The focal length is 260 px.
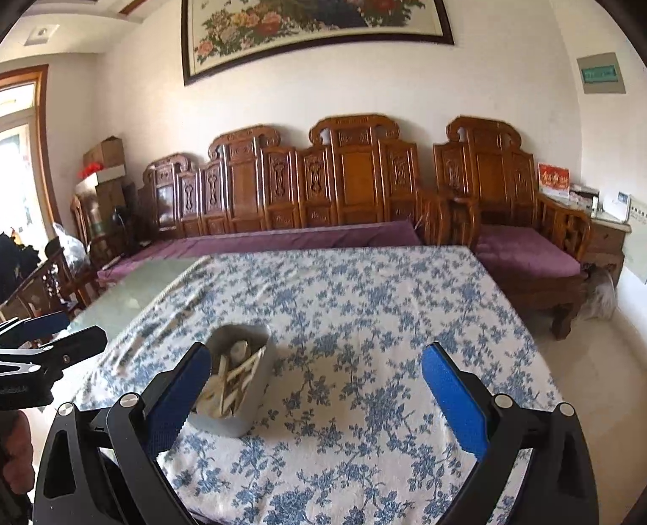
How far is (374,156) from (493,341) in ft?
4.015

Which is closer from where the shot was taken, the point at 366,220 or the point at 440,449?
the point at 440,449

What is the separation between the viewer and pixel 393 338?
1.546 feet

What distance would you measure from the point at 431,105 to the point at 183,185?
1.740 meters

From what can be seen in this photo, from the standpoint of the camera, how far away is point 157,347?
491mm

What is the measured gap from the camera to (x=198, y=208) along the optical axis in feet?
5.447

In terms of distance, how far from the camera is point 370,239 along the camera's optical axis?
4.022 ft

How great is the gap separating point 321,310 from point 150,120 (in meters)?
2.088

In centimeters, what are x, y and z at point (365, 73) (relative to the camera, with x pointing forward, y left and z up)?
(123.3, -25.7, 111.8)

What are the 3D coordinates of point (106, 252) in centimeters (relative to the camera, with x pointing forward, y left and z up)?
(143.8, 160.5, 9.4)

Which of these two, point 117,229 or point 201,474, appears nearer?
point 201,474

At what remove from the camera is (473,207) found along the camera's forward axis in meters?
0.841

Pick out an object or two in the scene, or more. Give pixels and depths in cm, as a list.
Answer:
- tray (250, 411): 32.2 cm

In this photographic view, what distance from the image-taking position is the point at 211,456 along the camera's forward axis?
26.8 cm

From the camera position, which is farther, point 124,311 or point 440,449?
point 124,311

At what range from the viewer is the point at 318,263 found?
2.641 feet

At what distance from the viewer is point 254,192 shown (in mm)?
1559

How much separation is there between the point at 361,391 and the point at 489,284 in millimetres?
461
